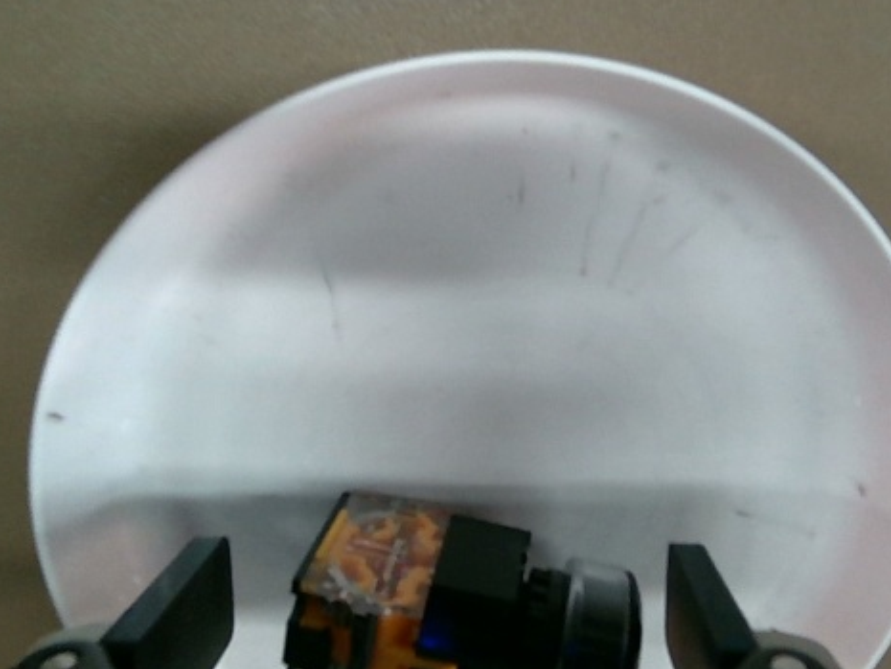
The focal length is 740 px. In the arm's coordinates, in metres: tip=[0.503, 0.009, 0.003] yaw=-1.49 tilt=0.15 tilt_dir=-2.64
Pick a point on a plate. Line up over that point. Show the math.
Plate: at (552, 296)
Where the gripper would land: (456, 561)
Error right in the picture ≈ 0.022 m
Error up in the picture ≈ 0.058 m
Picture right, in the arm's axes = (cos(yaw), sin(yaw)) = (cos(-1.49), sin(-1.49)) = (0.081, -0.997)
Picture up, in the arm's axes = (-sin(yaw), cos(yaw)) = (0.997, 0.081)
Move = error right × picture right + error up × picture up = 0.022 × (0.081, -0.997) + 0.058 × (0.997, 0.081) = (0.060, -0.017) m
Goal = tip + move = (0.503, 0.009) + (0.060, -0.017) = (0.563, -0.008) m
Length of the move = √(0.060² + (-0.017)²) = 0.062 m
Lined up before moving (within 0.02 m)? 0.062 ≥ 0.02, so no
